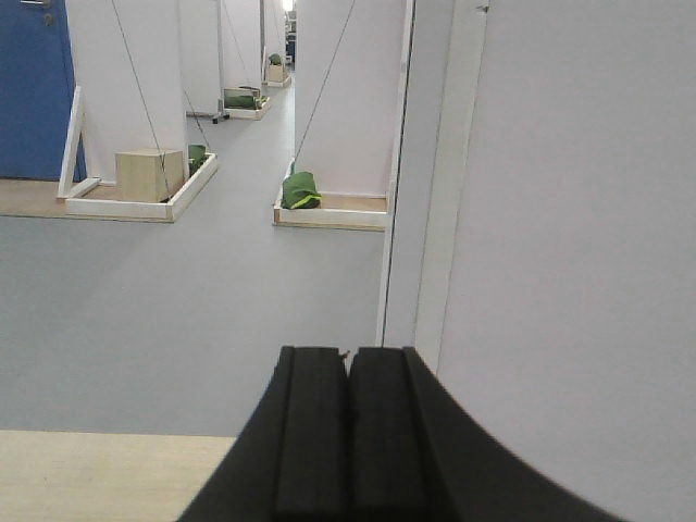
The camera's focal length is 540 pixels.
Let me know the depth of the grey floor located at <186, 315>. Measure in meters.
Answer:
1.86
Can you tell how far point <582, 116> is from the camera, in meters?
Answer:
0.50
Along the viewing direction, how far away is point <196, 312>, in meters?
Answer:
1.87
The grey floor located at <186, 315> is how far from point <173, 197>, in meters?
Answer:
1.05
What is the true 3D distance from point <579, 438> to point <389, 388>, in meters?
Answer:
0.61
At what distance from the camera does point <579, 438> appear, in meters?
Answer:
0.62
